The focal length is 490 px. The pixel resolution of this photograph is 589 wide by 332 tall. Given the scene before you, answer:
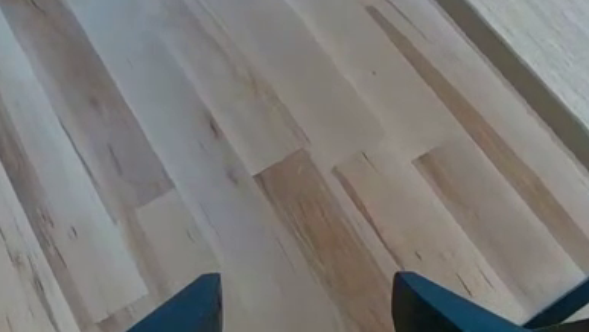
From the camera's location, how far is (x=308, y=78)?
1.106ft

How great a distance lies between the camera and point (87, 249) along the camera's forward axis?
0.283m

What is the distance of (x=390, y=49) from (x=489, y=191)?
0.116m

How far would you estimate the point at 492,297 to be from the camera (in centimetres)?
28.3

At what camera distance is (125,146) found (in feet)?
1.020

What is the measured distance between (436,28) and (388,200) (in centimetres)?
13.4

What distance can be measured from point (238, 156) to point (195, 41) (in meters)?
0.092

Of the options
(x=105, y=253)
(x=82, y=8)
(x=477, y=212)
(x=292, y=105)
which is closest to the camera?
(x=105, y=253)

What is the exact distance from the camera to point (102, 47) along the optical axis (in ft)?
1.120

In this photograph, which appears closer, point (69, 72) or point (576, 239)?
point (576, 239)

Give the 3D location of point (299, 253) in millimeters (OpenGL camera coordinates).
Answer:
(3, -52, -288)

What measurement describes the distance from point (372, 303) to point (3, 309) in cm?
21.1

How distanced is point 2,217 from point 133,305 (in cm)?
10.0

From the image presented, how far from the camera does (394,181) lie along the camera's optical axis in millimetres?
309

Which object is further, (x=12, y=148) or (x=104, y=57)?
(x=104, y=57)

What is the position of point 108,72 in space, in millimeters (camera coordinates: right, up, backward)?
(-126, 63, -334)

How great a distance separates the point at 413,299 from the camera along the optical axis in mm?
93

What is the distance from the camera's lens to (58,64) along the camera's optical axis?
33.5 cm

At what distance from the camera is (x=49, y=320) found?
0.870 ft

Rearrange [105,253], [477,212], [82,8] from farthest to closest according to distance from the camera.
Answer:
1. [82,8]
2. [477,212]
3. [105,253]

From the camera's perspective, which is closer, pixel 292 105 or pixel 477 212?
pixel 477 212

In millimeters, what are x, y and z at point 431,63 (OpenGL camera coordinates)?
(92, 69, -346)

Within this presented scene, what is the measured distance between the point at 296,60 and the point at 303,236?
124mm
